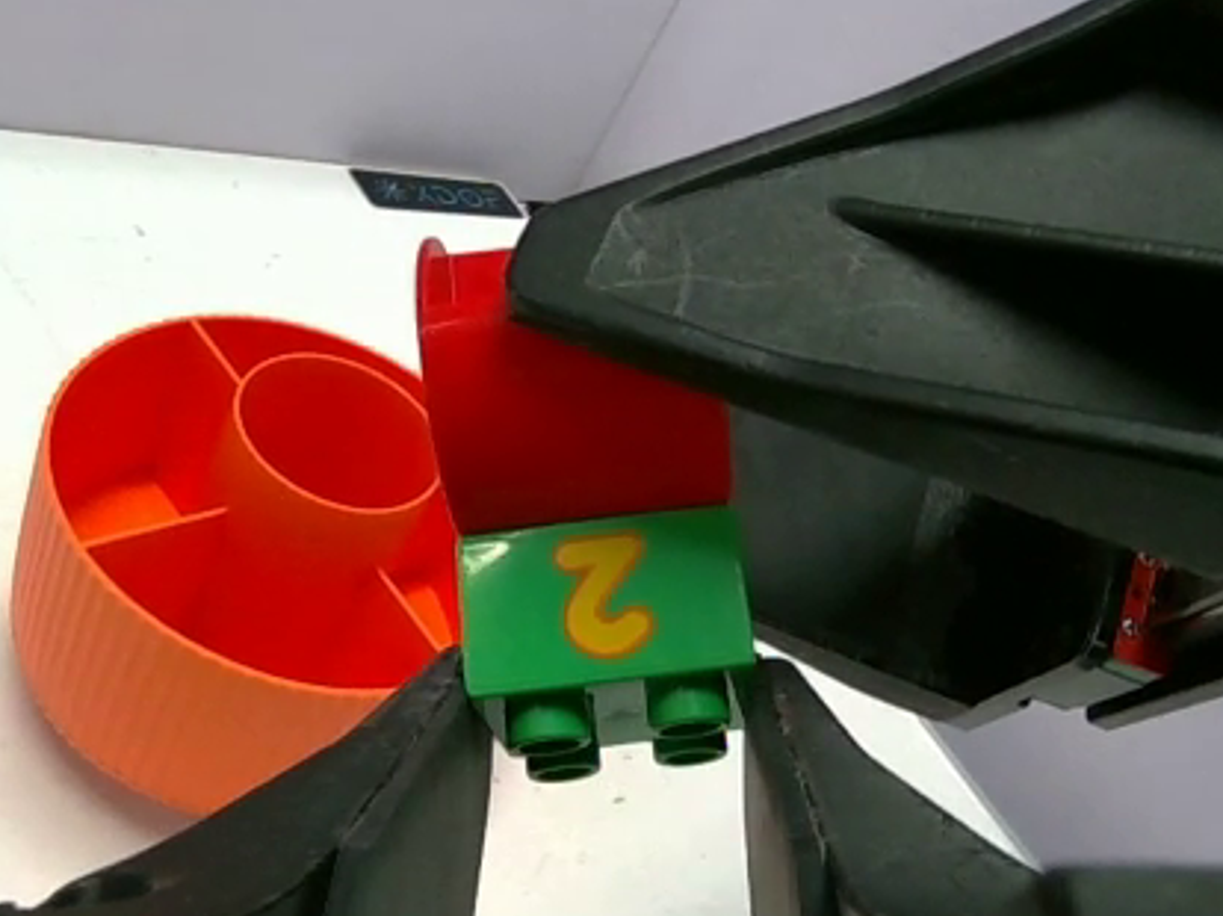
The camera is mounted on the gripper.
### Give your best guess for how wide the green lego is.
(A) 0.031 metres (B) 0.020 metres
(A)

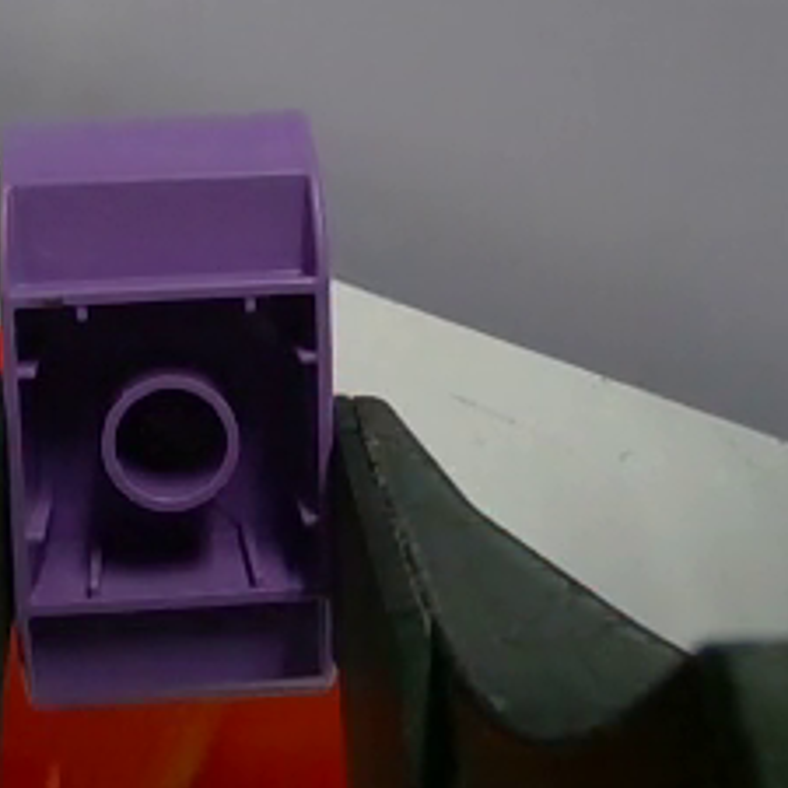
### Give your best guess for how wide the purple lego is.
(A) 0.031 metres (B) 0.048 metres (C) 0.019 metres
(A)

